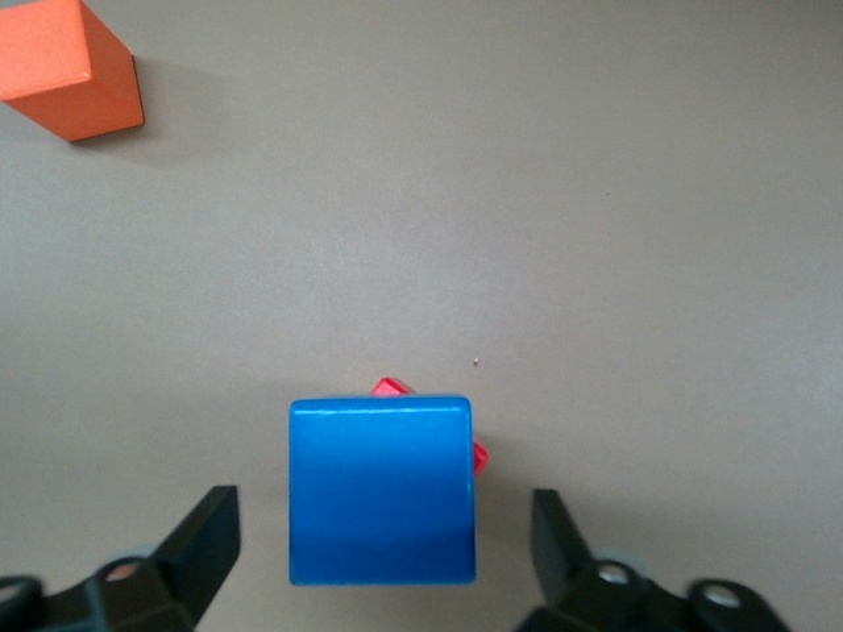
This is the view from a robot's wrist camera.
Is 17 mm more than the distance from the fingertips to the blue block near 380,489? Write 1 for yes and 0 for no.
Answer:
0
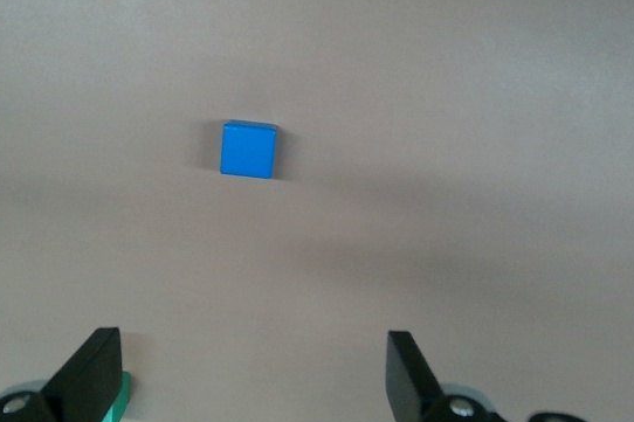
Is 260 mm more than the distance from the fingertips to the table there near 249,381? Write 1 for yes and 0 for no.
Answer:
0
